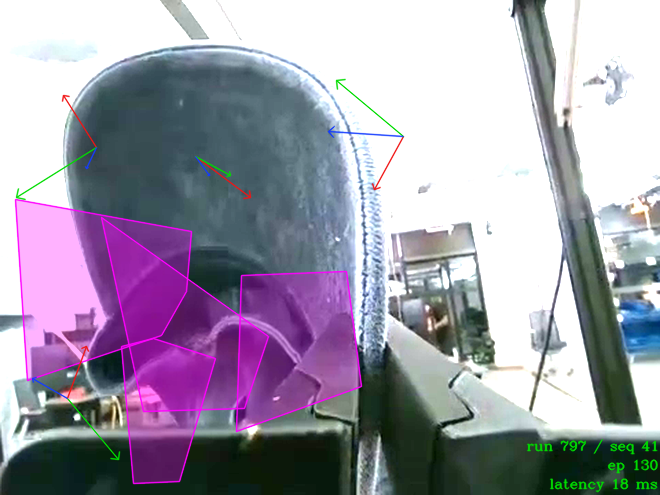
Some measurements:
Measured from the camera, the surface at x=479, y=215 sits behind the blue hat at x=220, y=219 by 493 cm.
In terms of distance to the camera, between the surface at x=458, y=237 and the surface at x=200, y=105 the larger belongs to the surface at x=458, y=237.
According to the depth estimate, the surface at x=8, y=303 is 476 cm from the camera.
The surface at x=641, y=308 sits 491 cm from the camera.
